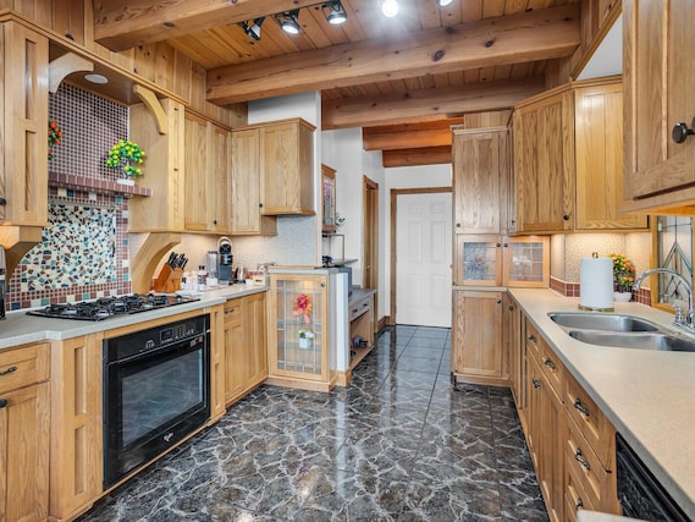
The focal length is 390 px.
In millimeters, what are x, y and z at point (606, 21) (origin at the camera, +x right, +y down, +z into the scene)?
(1361, -1260, 2092)

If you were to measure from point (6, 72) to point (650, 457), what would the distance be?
2802mm

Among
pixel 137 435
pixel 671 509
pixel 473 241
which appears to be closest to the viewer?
pixel 671 509

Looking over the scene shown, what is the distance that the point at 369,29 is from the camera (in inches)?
115

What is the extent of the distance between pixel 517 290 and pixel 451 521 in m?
2.07

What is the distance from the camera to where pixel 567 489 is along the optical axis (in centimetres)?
148

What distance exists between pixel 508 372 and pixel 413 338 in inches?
79.2

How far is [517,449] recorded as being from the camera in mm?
2515

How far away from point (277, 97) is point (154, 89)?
4.37 ft

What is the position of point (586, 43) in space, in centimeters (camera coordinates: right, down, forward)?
(150, -137, 249)

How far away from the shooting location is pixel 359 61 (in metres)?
3.09

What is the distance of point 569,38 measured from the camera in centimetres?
262

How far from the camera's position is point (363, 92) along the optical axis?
4185 mm

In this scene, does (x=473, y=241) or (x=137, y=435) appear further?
(x=473, y=241)

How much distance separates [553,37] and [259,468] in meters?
3.33

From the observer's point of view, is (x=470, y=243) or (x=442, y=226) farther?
(x=442, y=226)

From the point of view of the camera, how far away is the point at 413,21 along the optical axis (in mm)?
2797

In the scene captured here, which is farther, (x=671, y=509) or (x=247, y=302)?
(x=247, y=302)

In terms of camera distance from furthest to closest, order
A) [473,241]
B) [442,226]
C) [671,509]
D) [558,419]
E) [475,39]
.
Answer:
1. [442,226]
2. [473,241]
3. [475,39]
4. [558,419]
5. [671,509]

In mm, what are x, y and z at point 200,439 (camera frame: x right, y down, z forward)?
(-984, 1195, 2598)

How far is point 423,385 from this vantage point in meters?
3.63

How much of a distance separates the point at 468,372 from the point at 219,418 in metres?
2.20

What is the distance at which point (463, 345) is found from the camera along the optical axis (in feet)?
11.9
